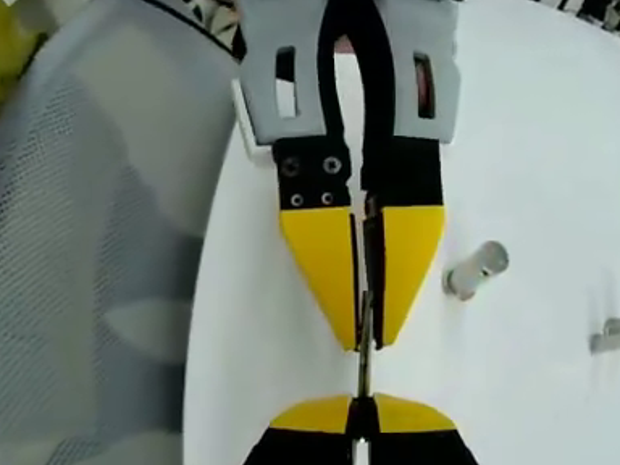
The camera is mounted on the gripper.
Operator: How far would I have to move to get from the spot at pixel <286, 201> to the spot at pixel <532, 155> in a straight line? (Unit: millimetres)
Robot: Approx. 273 mm.
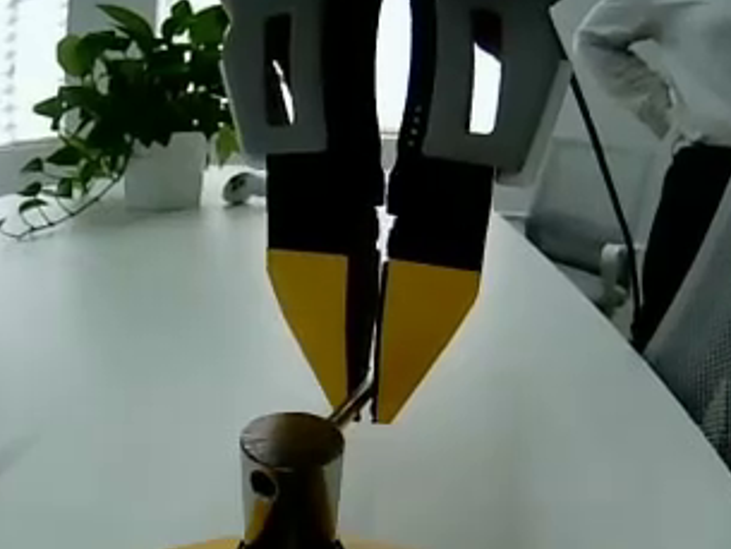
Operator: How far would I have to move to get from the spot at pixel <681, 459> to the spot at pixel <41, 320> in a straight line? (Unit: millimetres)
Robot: Approx. 385 mm.
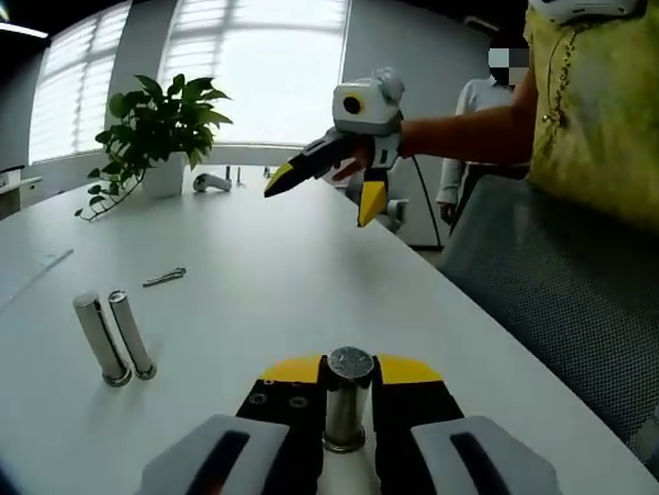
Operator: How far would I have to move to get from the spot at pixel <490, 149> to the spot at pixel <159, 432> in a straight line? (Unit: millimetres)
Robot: Approx. 484 mm.
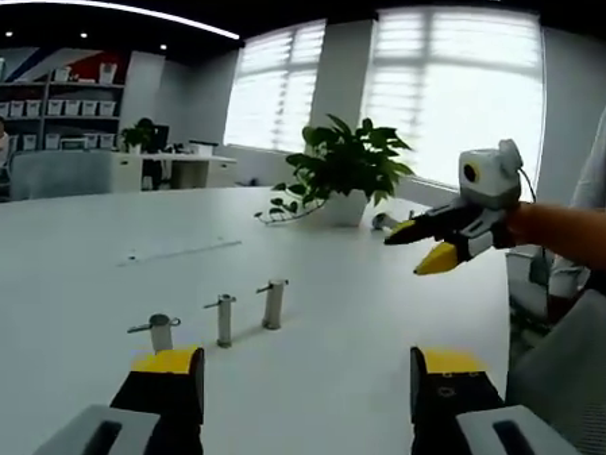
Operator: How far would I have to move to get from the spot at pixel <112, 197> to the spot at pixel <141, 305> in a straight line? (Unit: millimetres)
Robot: Approx. 691 mm.
